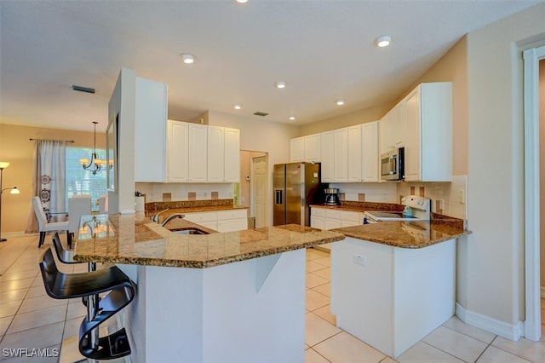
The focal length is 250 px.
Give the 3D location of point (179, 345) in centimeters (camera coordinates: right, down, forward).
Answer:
(-44, 77, 117)

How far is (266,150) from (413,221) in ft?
11.0

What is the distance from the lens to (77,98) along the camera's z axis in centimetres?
403

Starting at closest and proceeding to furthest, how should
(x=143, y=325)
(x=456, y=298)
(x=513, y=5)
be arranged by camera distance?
(x=143, y=325) < (x=513, y=5) < (x=456, y=298)

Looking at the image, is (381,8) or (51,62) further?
(51,62)

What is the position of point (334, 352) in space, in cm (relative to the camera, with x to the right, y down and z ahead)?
(48, 131, 193)

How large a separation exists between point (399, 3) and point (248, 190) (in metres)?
5.38

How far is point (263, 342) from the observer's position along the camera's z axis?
1.37 m

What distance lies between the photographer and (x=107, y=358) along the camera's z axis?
52.8 inches

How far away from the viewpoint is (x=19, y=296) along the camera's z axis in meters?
2.88

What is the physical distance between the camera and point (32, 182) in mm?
5914

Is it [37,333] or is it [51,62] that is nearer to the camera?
[37,333]

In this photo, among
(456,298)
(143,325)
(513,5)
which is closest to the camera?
(143,325)

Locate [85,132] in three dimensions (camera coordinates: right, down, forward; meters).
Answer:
(-4.94, -1.29, 6.62)

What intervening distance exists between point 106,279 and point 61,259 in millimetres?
498

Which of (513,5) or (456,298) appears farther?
(456,298)

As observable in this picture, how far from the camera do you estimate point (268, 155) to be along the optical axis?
18.2 ft

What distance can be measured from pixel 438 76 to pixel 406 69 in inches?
14.3

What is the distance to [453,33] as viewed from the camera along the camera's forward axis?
2.33 meters

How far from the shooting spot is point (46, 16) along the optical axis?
6.81 feet

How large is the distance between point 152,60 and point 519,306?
13.8 feet

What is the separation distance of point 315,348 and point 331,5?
268cm

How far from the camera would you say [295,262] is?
4.89 ft
